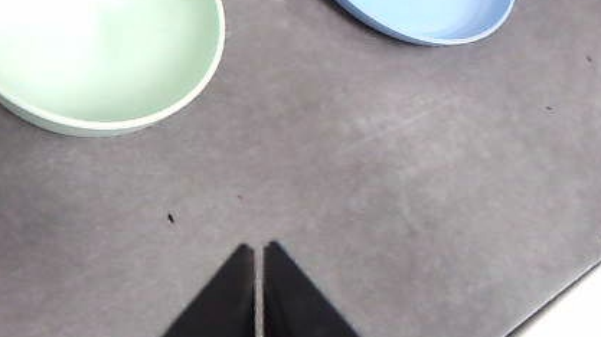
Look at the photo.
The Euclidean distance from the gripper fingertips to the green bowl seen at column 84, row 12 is 29 cm.
